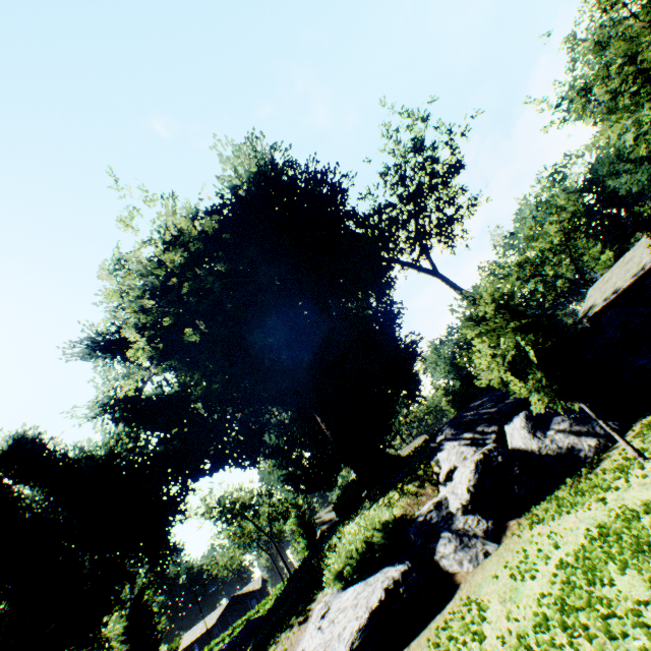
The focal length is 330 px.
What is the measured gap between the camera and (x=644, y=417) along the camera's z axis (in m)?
8.77

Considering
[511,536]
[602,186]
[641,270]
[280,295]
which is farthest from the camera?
[602,186]

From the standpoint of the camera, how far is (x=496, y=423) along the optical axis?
1109cm

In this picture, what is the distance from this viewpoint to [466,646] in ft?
17.2

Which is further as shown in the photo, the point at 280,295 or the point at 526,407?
the point at 280,295

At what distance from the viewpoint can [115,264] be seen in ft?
101

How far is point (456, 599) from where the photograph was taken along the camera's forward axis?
709 cm

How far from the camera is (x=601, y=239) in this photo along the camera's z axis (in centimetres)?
7431

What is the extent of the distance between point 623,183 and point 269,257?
78.4m

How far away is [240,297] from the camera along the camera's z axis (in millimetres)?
26922

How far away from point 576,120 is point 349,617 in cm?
9516

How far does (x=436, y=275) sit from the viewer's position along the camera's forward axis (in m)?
22.6

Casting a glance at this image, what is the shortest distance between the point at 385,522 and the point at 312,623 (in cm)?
308

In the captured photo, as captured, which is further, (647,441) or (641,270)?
(641,270)

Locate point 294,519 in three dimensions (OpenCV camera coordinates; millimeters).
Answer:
(-6106, 38137, 64062)

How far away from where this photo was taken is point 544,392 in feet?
23.8

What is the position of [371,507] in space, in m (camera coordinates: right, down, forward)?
(1.93, 7.55, 13.54)

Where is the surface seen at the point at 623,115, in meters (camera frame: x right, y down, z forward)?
(31.25, -22.06, 34.19)

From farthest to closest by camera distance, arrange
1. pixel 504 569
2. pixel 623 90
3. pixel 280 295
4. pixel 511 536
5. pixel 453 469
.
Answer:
pixel 623 90
pixel 280 295
pixel 453 469
pixel 511 536
pixel 504 569

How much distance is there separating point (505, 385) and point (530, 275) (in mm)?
48628

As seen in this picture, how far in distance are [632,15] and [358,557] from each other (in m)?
44.5

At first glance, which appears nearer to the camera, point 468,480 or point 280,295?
point 468,480

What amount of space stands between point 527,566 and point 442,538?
9.25ft
